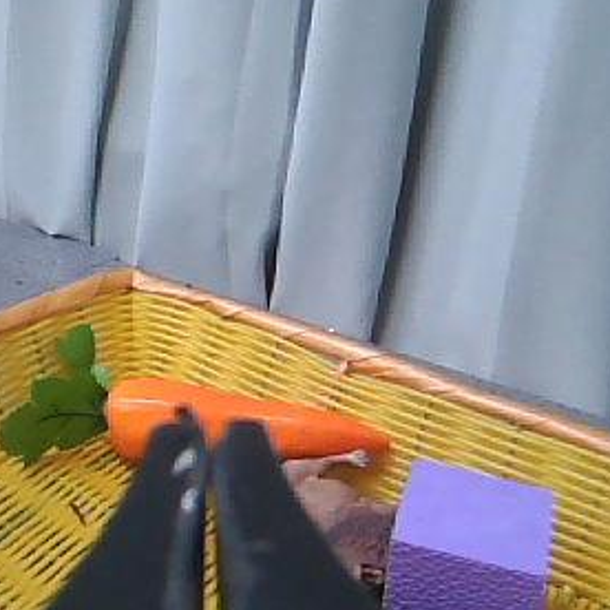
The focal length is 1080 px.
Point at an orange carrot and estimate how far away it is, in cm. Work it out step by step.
Pixel: (142, 403)
Edge pixels: (107, 418), (354, 418)
Size in the image = 354 - 107 = 247 px
Real size ≈ 12.3 cm
Depth = focal length * real size / size in the image = 1080 * 12.3 / 247 = 53.8 cm
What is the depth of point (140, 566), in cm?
8.2
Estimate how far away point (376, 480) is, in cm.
53.6
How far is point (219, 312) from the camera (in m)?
0.603
